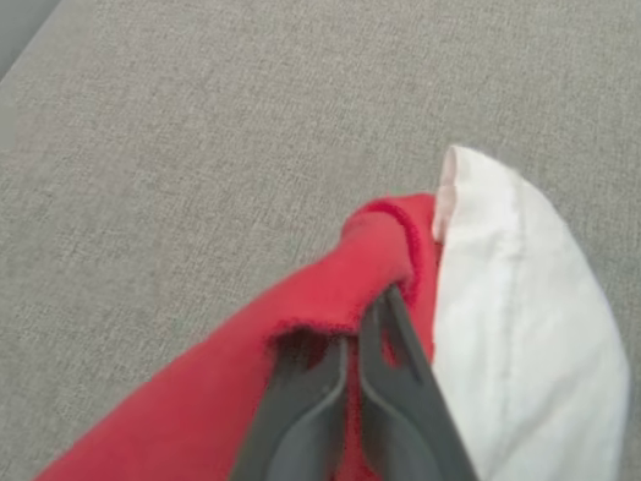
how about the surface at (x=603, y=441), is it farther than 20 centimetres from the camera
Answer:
nope
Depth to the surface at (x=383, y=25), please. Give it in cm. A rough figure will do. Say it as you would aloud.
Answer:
thirty-five centimetres
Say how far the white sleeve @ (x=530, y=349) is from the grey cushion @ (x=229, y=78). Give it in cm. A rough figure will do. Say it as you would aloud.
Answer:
twenty-six centimetres
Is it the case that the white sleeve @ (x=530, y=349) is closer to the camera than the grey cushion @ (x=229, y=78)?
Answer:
yep
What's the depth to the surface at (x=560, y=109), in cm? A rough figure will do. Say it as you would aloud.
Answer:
thirty-two centimetres
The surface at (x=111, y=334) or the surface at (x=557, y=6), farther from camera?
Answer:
the surface at (x=557, y=6)
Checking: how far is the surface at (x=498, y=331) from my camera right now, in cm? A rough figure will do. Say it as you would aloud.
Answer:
eleven centimetres
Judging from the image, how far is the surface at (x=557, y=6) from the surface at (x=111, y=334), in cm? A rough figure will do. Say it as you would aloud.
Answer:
thirty-one centimetres
